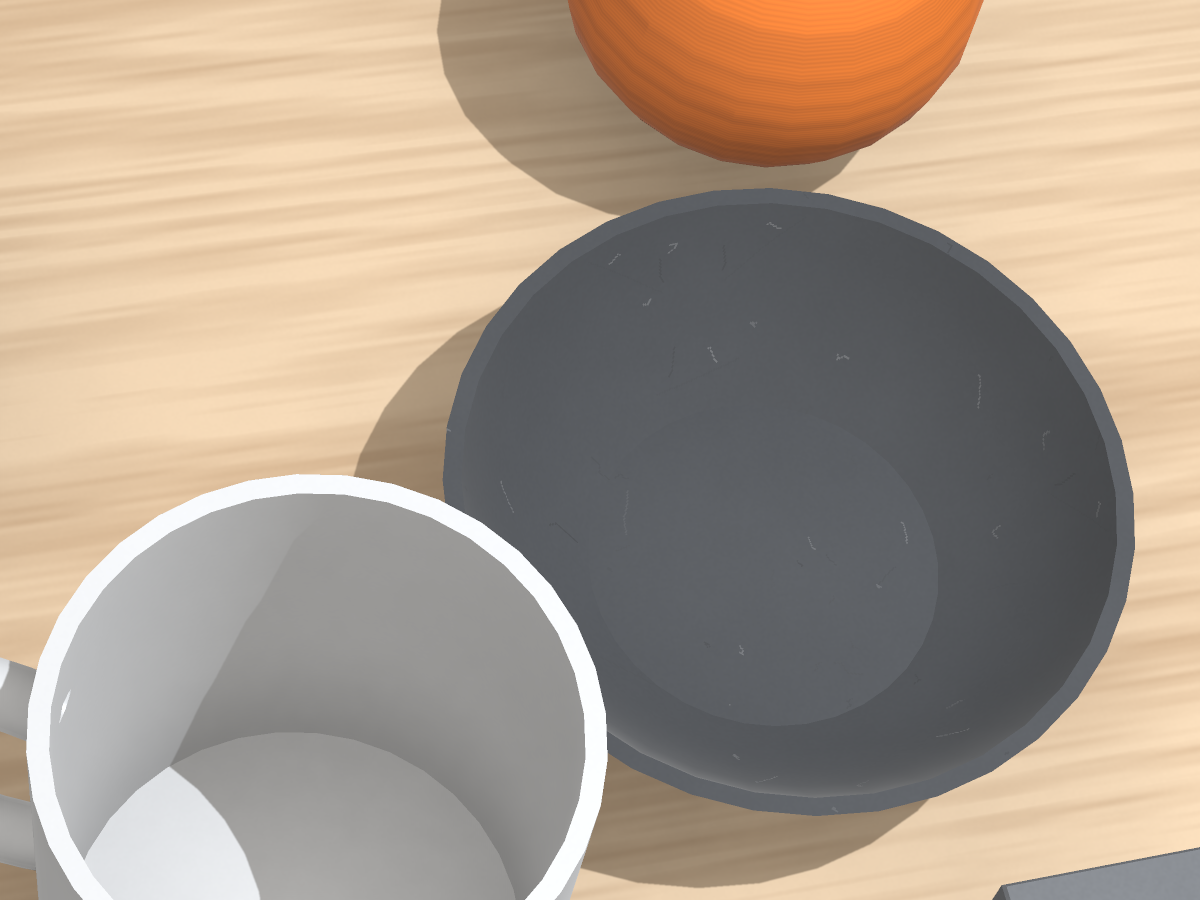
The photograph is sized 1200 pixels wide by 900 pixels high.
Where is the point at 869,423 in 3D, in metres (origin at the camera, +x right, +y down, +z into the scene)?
(0.047, -0.005, 0.578)

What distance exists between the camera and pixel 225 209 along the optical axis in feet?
1.93

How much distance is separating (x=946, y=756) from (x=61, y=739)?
0.479 feet

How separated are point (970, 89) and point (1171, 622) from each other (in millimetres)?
111

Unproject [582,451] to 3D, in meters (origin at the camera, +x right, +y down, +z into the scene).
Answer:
(-0.003, 0.000, 0.567)

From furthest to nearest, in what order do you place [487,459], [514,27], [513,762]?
1. [514,27]
2. [487,459]
3. [513,762]

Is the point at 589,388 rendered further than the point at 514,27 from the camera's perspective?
No

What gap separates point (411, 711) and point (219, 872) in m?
0.04

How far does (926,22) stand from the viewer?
1.847 ft

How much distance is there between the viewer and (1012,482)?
0.57 m

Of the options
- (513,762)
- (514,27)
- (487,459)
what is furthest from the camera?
(514,27)

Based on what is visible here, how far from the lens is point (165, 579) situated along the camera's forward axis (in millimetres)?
472

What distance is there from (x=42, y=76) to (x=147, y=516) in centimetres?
9.0

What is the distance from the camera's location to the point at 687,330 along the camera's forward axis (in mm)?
574

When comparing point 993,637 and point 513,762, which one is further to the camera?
point 993,637

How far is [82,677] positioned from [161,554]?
2.1 centimetres

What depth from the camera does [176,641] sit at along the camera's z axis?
49.4cm

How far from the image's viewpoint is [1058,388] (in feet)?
1.84

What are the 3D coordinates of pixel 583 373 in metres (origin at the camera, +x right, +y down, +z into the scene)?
(-0.003, -0.013, 0.566)

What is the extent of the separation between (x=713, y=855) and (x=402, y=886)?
0.05 m

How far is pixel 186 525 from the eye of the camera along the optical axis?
46.1 centimetres

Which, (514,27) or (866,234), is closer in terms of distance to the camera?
(866,234)

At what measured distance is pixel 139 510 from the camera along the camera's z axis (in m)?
0.56
